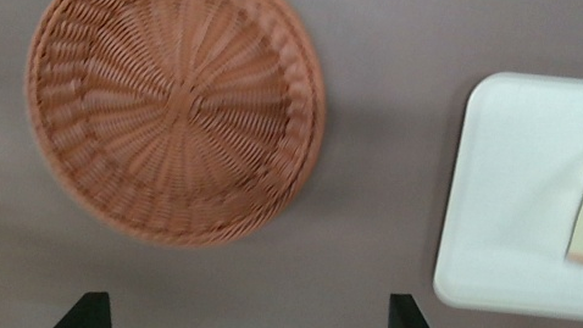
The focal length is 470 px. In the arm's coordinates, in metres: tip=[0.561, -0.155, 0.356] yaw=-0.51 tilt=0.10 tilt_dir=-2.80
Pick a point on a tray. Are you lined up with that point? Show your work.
Tray: at (505, 217)
Going straight down, the gripper lands at: (296, 124)
Error right in the picture: about 0.228 m
Error up in the picture: about -0.112 m
Picture right, in the arm's axes = (cos(yaw), sin(yaw)) = (cos(-0.51), sin(-0.51)) = (0.873, -0.488)
Picture up, in the arm's axes = (-sin(yaw), cos(yaw)) = (0.488, 0.873)
Move = error right * picture right + error up * picture up = 0.228 * (0.873, -0.488) + (-0.112) * (0.488, 0.873) = (0.144, -0.209) m
Target = tip + move = (0.561, -0.155) + (0.144, -0.209) = (0.705, -0.364) m
Length of the move = sqrt(0.144^2 + (-0.209)^2) = 0.254 m
Lined up (within 0.02 m)? 0.254 >= 0.02, so no
